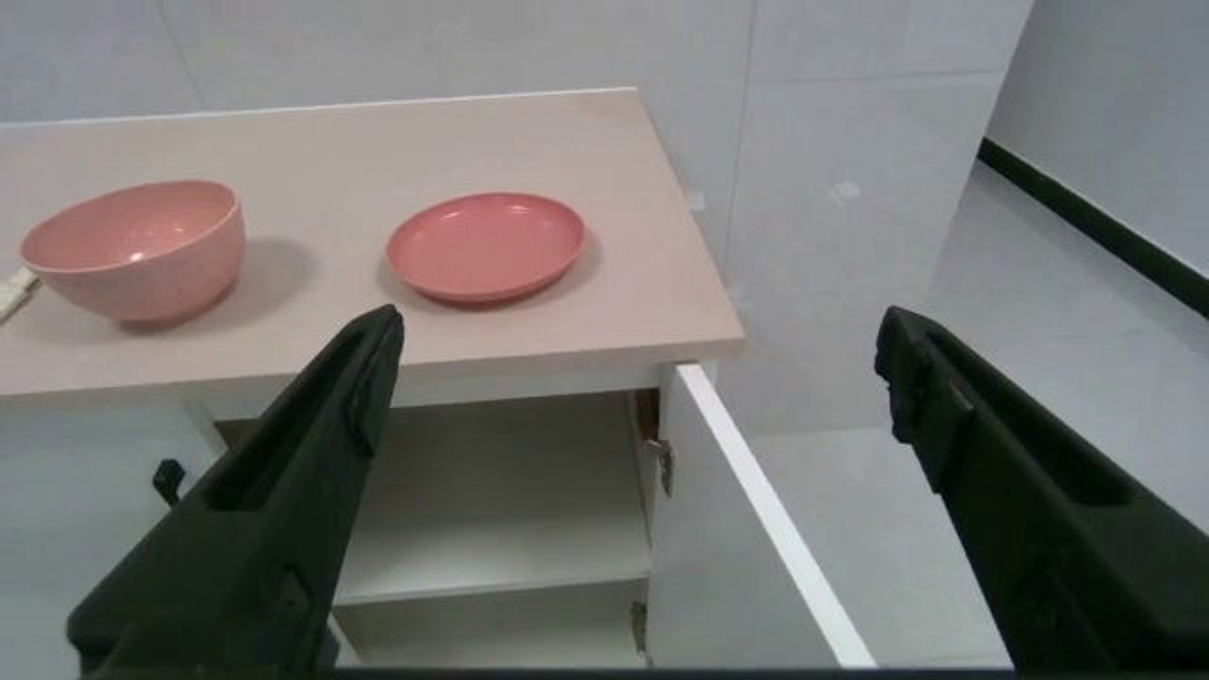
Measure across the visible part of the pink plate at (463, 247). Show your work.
Real size ≈ 16.8 cm
Edge pixels: (388, 247), (584, 247)
Apparent size = 584 - 388 = 196 px
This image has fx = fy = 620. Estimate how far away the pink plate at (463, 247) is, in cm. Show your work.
Depth = focal length × real size / apparent size = 620 × 16.8 / 196 = 53.1 cm
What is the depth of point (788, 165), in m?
1.002
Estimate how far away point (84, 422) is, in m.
0.450
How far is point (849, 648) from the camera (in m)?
0.295
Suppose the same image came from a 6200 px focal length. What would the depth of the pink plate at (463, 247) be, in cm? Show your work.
Depth = focal length × real size / apparent size = 6200 × 16.8 / 196 = 531.4 cm
